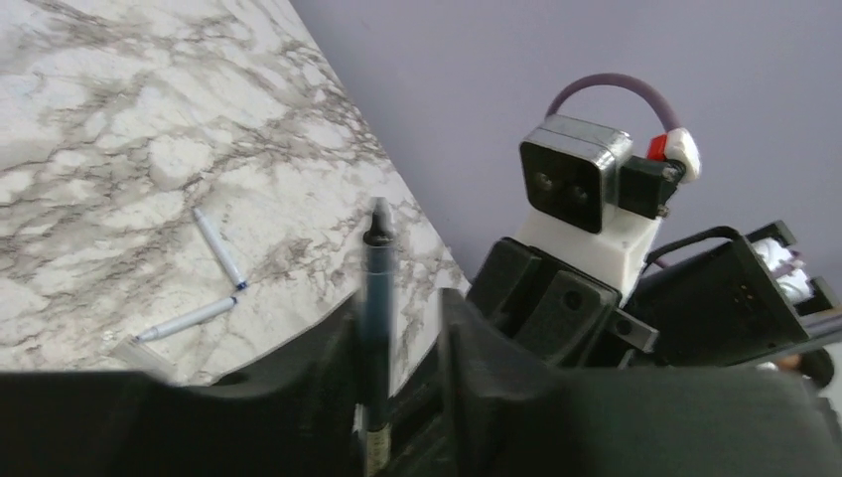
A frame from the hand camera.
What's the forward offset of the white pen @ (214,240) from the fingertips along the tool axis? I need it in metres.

0.164 m

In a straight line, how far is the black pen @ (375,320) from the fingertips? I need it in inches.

1.5 in

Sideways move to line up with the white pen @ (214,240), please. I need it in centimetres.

17.6 cm to the left

